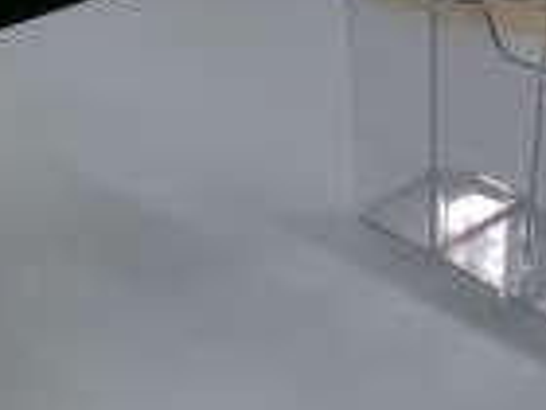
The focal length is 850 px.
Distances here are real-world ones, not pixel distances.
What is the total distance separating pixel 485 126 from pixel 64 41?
35.8cm

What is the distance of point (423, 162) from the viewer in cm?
29.2

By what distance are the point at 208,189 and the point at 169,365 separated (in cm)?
11.3

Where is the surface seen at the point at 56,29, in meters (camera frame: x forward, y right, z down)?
(0.572, -0.142, -0.114)

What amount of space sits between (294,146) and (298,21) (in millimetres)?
166

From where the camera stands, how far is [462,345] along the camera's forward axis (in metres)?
0.268

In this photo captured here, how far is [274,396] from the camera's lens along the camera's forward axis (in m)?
0.257

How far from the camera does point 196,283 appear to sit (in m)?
0.312

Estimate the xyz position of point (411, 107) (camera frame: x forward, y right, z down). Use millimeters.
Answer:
(287, 46, -32)

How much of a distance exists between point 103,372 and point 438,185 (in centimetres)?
12.9

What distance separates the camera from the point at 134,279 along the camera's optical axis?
320mm

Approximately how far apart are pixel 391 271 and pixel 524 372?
0.221 ft

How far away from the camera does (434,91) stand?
274 millimetres

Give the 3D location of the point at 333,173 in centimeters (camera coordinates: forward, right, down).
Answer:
(37.2, 2.6, -1.3)

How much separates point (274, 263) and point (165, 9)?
314mm

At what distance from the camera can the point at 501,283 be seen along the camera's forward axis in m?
0.284

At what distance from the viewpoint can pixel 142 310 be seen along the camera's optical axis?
302mm

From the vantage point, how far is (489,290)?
11.47 inches
